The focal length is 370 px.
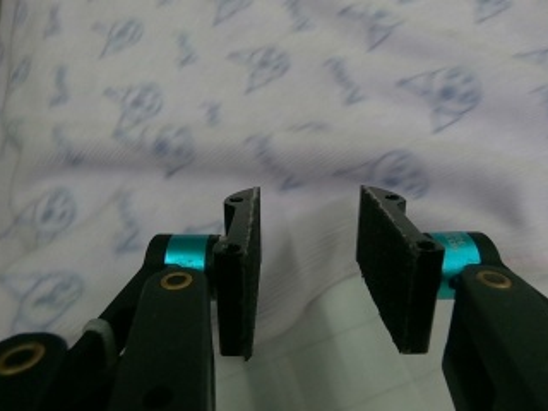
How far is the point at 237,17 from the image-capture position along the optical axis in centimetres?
19.1

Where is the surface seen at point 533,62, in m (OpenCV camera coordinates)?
(0.111, -0.062, 0.159)

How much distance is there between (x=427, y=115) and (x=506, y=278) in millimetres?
98

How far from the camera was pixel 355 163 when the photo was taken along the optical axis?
0.14 meters

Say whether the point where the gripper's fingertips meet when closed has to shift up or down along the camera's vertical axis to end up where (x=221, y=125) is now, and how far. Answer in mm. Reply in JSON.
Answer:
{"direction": "up", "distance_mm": 40}

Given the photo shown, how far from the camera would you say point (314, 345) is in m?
0.11

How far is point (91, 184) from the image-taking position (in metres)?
0.15

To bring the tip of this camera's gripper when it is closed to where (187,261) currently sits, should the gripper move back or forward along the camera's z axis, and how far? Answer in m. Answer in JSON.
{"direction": "back", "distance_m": 0.034}

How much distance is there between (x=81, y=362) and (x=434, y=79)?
16.3cm

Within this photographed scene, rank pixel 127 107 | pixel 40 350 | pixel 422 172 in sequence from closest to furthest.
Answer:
pixel 40 350 < pixel 422 172 < pixel 127 107

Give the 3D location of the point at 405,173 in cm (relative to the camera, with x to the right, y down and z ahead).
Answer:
(4.9, -1.2, 13.8)

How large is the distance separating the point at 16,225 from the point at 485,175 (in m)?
0.18

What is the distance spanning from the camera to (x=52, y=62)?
0.18 meters

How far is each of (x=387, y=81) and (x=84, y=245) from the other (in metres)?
0.14

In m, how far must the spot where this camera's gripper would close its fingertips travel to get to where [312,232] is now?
0.02

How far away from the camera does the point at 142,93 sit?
168 mm

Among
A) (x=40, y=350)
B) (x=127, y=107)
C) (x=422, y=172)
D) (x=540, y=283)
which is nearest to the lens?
(x=40, y=350)

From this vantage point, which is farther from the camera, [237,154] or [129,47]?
[129,47]

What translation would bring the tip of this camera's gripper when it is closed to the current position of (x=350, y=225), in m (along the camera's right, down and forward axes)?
(0.018, 0.000, 0.018)

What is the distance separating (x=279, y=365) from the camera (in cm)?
11.2

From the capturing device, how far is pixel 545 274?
0.387 feet

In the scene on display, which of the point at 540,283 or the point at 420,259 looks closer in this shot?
the point at 420,259

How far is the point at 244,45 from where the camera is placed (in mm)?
180

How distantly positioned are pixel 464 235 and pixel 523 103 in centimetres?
10.1

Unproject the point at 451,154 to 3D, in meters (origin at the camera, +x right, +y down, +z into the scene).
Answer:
(0.067, -0.019, 0.141)

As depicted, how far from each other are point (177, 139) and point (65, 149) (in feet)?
0.15

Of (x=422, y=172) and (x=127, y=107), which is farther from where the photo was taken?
(x=127, y=107)
